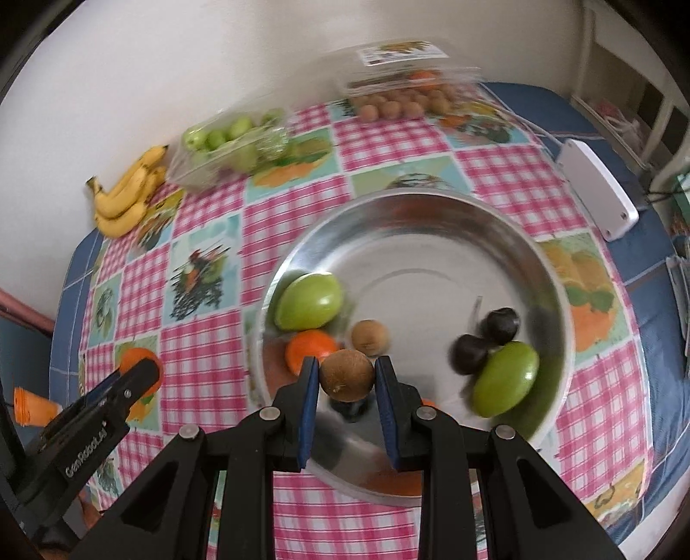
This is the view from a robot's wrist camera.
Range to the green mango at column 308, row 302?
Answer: About 190 mm.
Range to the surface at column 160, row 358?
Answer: About 248 mm.
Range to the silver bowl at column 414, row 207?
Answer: About 211 mm.
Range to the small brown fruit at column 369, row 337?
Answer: About 181 mm.
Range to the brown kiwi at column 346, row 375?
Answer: About 113 mm.
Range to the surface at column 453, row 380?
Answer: About 178 mm.
